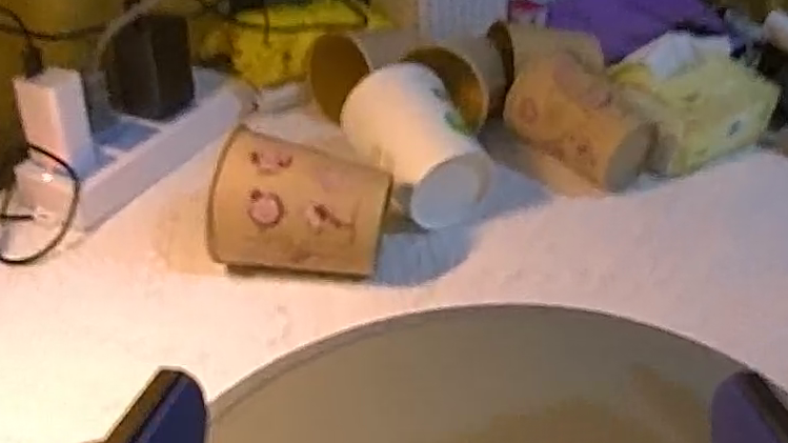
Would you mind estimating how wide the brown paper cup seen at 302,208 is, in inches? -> ~3.3 in
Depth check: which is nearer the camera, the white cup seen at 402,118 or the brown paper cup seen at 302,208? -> the brown paper cup
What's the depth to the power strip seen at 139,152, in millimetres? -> ~376 mm
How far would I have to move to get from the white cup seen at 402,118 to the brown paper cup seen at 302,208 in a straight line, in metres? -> ~0.089 m
